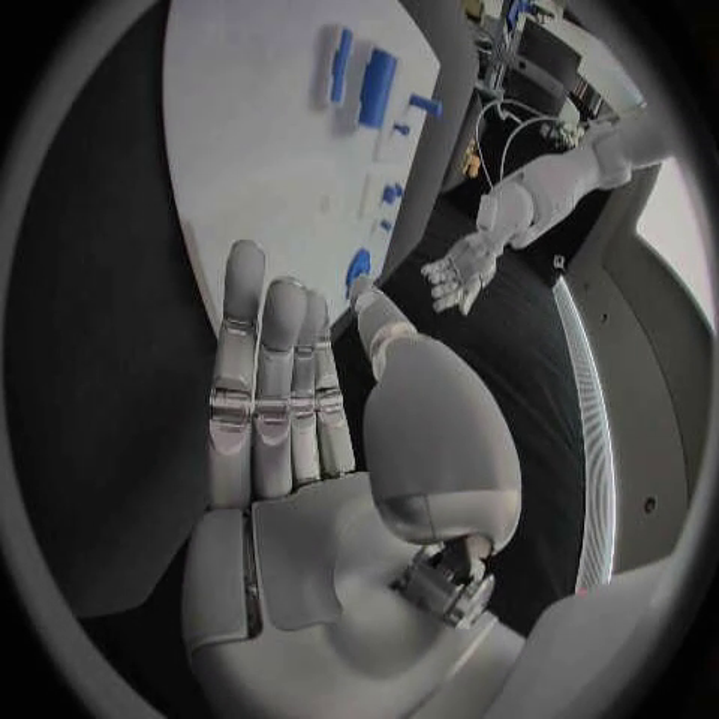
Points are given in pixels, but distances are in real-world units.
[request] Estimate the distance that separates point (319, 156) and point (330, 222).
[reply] about 7.0 centimeters
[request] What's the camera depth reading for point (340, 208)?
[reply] about 21.2 centimeters
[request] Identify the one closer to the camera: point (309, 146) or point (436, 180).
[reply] point (309, 146)
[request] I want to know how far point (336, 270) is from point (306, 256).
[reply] about 8.0 centimeters
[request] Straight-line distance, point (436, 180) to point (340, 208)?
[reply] about 52.2 centimeters
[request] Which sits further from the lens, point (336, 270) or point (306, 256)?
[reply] point (336, 270)
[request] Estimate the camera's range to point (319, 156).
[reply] about 14.4 centimeters
